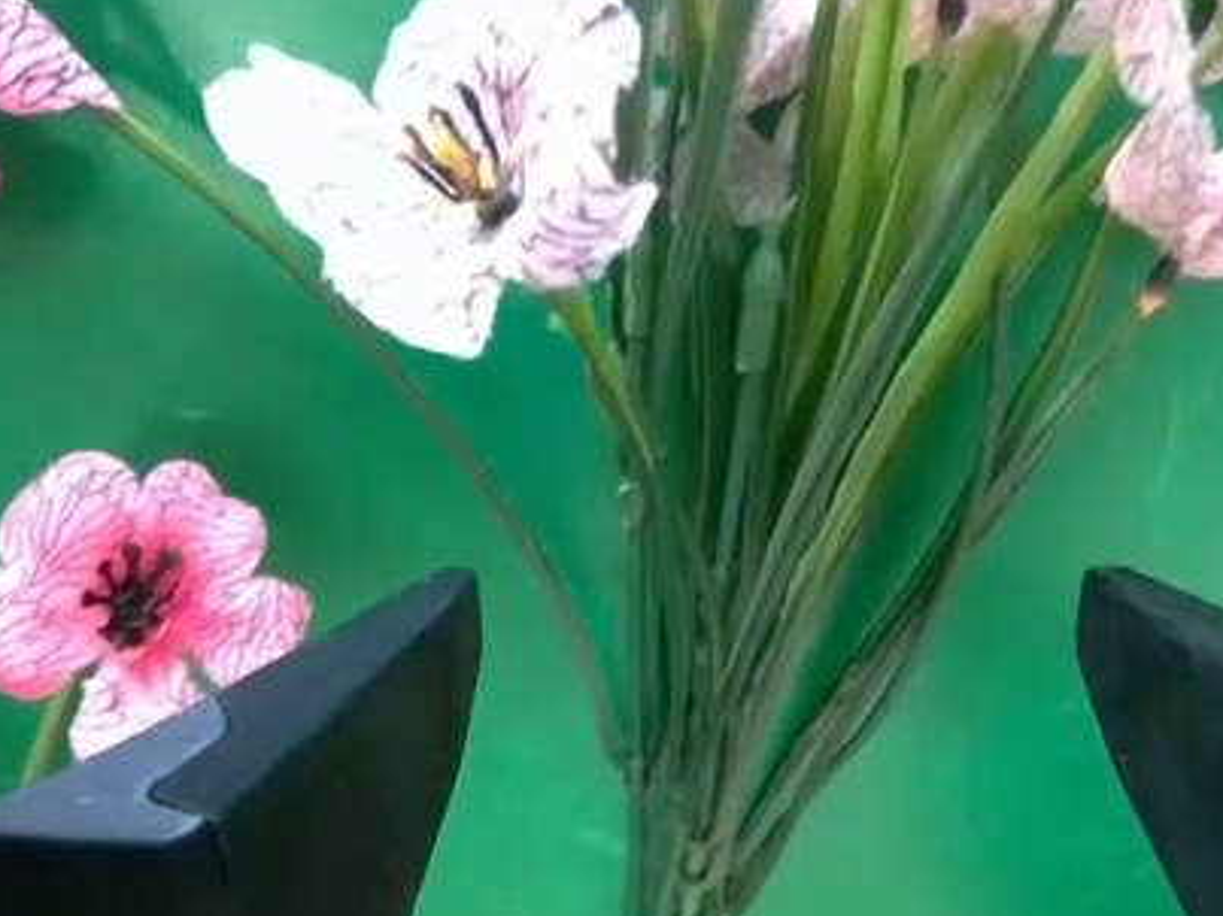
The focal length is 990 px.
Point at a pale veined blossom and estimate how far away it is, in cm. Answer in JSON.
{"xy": [450, 189], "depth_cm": 7.3}
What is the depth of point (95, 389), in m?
0.134
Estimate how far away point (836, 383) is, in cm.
12.6
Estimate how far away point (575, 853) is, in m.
0.158
